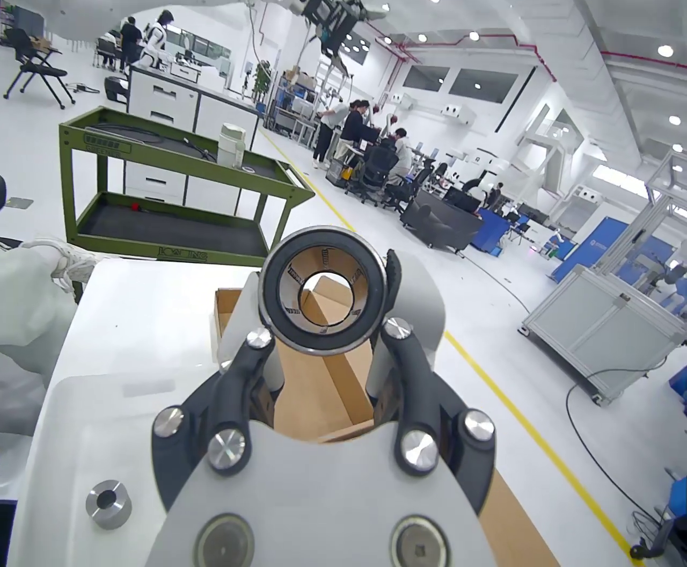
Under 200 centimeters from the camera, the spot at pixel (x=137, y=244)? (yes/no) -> yes
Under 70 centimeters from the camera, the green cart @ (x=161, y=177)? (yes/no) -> no
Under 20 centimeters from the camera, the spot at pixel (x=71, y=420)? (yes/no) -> no
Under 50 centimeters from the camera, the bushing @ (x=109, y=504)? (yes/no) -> yes
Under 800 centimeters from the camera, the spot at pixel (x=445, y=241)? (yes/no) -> yes
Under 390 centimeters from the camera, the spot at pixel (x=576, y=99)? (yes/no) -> no
